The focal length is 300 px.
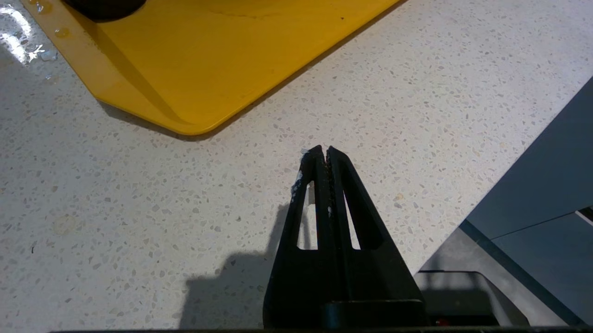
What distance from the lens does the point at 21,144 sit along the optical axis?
0.228 metres

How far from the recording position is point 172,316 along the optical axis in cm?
18.0

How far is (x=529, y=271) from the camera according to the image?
2.957 ft

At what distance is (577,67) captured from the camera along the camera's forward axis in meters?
0.268

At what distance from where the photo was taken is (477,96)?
253mm

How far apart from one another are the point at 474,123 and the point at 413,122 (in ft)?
0.159

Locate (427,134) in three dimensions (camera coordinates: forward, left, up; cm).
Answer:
(23.6, -10.2, 2.5)

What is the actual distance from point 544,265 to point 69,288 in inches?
42.52

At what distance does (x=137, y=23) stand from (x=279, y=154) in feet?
0.627

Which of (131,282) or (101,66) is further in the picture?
(101,66)

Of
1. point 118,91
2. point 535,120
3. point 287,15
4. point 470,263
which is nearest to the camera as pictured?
point 118,91

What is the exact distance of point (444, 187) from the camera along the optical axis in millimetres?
217

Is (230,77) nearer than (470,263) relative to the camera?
Yes

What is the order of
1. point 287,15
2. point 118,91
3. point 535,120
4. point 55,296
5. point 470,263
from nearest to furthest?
point 55,296
point 118,91
point 535,120
point 287,15
point 470,263

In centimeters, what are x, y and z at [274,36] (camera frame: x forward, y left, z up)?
(27.5, 2.1, 11.9)

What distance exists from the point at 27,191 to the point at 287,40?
23.3cm

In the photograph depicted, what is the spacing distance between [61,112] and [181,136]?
0.103 metres

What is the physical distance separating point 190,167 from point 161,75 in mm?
93

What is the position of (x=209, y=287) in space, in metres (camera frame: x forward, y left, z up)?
(0.187, 0.054, -0.075)

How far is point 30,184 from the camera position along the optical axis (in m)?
0.214

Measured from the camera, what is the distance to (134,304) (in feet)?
0.598

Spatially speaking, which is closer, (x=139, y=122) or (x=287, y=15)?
(x=139, y=122)

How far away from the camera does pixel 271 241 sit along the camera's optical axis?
200 millimetres
